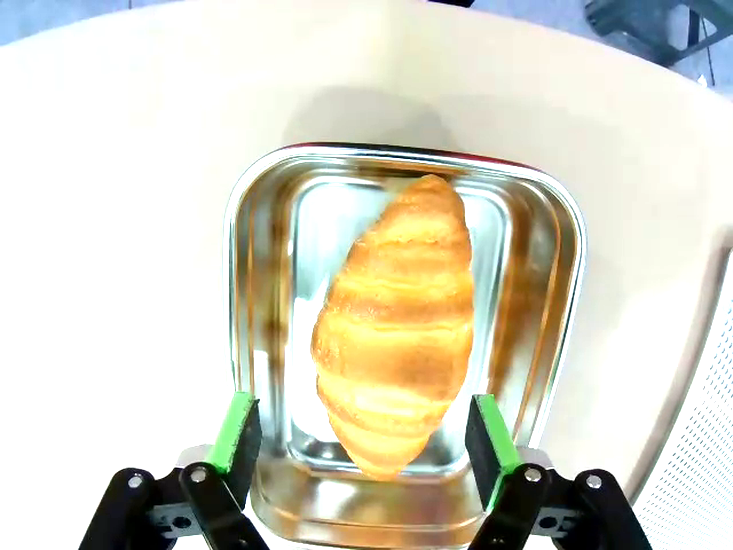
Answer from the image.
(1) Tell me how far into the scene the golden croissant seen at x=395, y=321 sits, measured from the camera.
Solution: 14.9 cm
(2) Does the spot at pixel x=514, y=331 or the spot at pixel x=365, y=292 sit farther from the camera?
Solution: The spot at pixel x=514, y=331
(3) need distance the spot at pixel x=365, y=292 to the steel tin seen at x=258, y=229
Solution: 4.9 cm
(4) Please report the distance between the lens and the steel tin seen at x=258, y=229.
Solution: 15.6 cm
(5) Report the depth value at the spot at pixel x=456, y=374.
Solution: 15.8 cm
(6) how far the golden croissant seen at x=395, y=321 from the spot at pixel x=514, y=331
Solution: 6.6 cm
